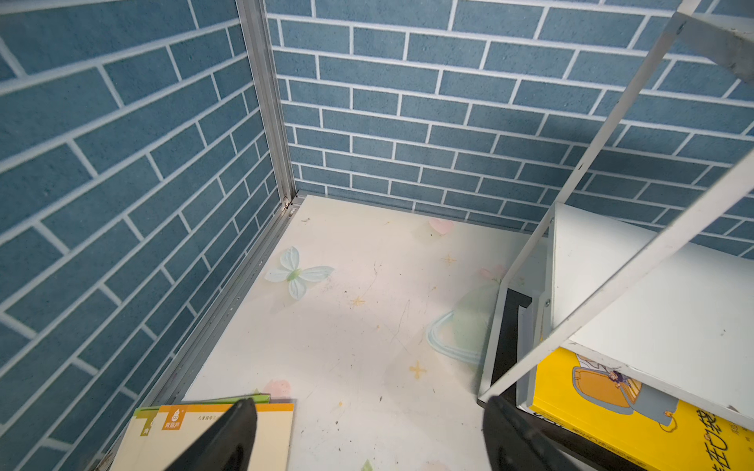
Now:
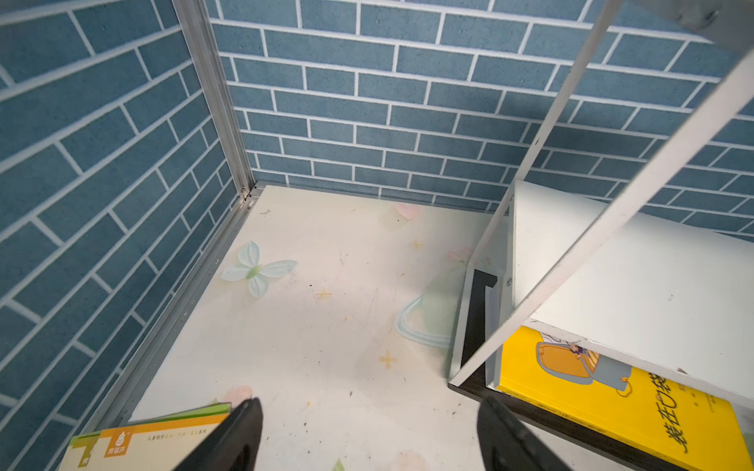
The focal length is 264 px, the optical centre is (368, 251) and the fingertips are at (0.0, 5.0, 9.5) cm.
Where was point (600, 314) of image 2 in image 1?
[644, 343]
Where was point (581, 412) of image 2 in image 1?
[619, 442]
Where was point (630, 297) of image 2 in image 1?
[677, 329]
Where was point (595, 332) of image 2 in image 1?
[638, 360]
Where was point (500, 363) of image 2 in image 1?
[534, 383]
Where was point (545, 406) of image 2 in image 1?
[580, 432]
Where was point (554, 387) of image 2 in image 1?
[591, 413]
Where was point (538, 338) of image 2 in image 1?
[574, 362]
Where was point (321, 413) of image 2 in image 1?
[352, 414]
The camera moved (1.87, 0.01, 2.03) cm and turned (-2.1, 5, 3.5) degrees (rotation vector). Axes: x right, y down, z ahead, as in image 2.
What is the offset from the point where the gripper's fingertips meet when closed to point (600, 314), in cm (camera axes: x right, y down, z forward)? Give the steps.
In image 1: (644, 343)
Lens distortion: small
Without the rotation = (644, 343) rotated by (2.1, -5, -3.5) degrees = (601, 311)
Parallax in y = 311 - 314 = -3 px, too small to triangulate
Depth by eye ~ 21.7 cm
Right of the camera ~ 19.1 cm
Down from the camera ~ 4.9 cm
From the fingertips = (right, down, depth) - fingertips = (19.1, 4.9, 21.7) - (0.0, 5.0, 9.5) = (19.1, -0.1, 12.2) cm
Between the fingers? no
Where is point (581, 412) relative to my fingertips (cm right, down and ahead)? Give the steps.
In image 1: (619, 442)
Lens distortion: small, but non-square pixels can throw off triangulation
Depth by eye ~ 24.8 cm
Right of the camera ~ 20.1 cm
Down from the camera ~ 14.2 cm
From the fingertips = (right, down, depth) - fingertips = (20.1, 14.2, 24.8) - (0.0, 5.0, 9.5) = (20.1, 9.2, 15.3) cm
Between the fingers? no
